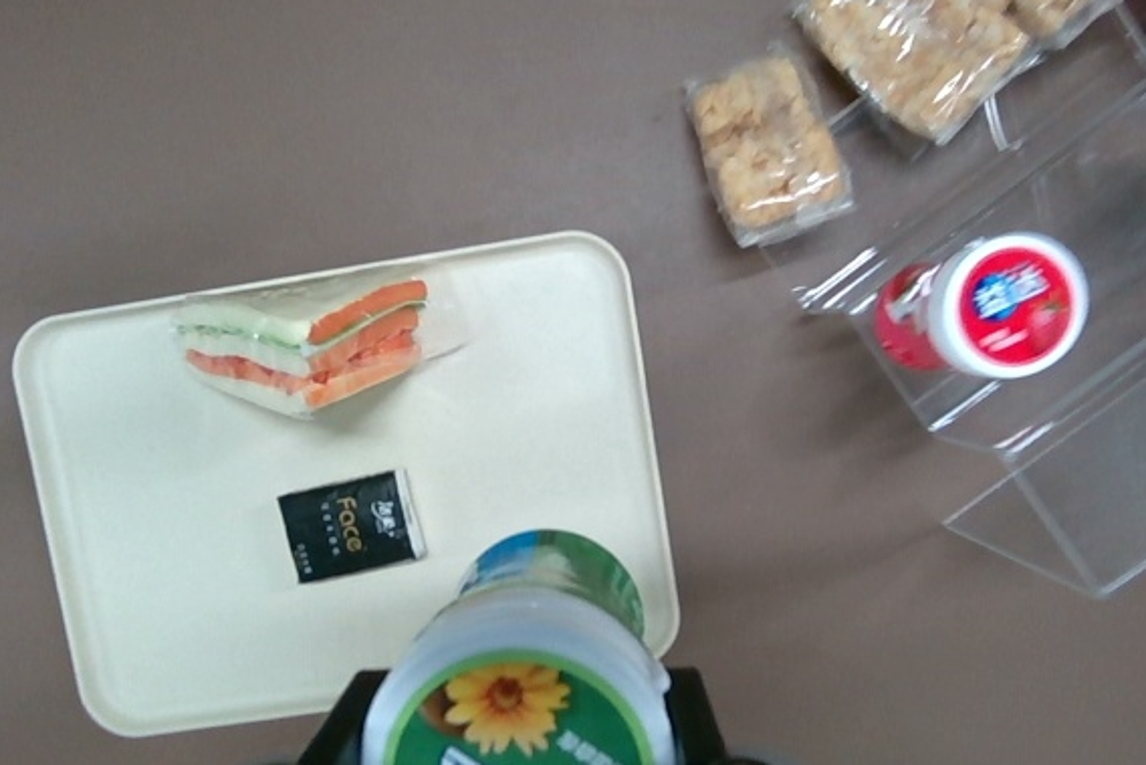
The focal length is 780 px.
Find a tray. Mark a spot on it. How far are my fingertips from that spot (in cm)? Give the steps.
Where the fingertips would meet: at (533, 698), depth ≈ 15.5 cm
Tray: at (521, 430), depth ≈ 47.4 cm
Ahead = object depth - fingertip depth = 47.4 - 15.5 = 31.9 cm
Right of the fingertips ≈ -2.7 cm
Down from the fingertips ≈ -5.3 cm
Total distance = √(ahead² + right² + down²) = √(31.9² + (-2.7)² + (-5.3)²) = 32.4 cm
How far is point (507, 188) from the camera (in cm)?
46.4
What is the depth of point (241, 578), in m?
0.486
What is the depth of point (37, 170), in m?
0.471
